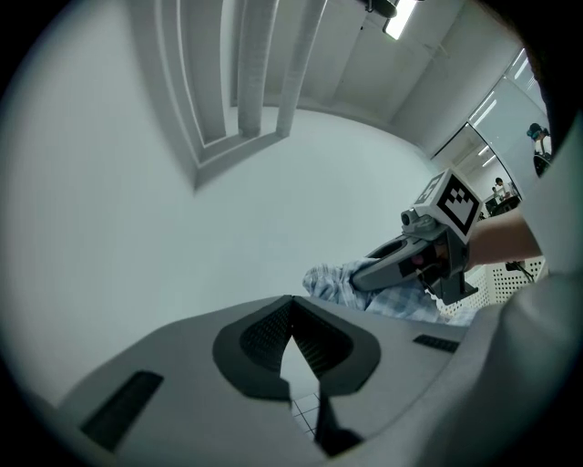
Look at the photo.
### Guess how far the surface at (209, 214) is from the lens. Round it. Say it as you would aloud.
twenty inches

### The cloth at (336, 278) to the surface at (251, 164), how far? Round it. Say it as you would aloud.
twenty-seven inches

### Depth estimate for the cloth at (336, 278), please. Round it. Say it as you would aloud.
seven inches

### What's the z-distance of the surface at (312, 145) from the camera? Round it. Say it as you would aloud.
thirty-two inches

